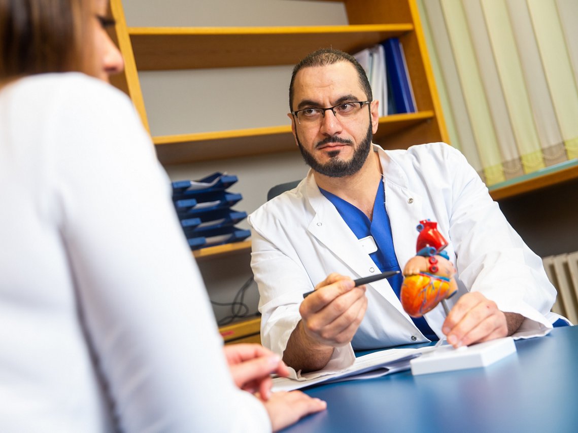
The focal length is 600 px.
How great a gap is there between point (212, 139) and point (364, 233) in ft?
2.97

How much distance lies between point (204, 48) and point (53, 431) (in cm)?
234

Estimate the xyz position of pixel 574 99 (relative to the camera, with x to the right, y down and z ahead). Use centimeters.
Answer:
(123, -50, 259)

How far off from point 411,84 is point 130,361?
268 cm

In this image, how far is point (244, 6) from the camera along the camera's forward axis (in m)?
2.93

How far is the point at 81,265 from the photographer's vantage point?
1.36 feet

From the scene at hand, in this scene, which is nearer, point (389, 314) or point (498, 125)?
point (389, 314)

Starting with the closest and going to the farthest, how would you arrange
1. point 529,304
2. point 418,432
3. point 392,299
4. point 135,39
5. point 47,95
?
point 47,95
point 418,432
point 529,304
point 392,299
point 135,39

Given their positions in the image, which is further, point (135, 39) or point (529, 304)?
point (135, 39)

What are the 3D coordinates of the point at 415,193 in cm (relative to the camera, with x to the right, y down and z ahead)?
(37, -7, 178)

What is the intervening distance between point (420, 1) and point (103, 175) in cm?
307

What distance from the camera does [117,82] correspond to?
2381 mm

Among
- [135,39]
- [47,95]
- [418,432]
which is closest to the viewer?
[47,95]

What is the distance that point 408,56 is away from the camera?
2882 mm

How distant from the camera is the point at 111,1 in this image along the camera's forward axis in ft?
7.42

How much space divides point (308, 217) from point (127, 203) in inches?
56.6

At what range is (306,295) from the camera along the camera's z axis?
116 centimetres

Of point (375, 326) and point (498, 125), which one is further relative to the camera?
point (498, 125)

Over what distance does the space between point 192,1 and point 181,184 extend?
103 cm

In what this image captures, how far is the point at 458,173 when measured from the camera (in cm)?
179

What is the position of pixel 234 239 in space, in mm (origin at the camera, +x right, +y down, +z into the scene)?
(-220, 94, 2424)

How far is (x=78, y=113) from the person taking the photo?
422mm

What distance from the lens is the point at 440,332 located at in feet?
5.14
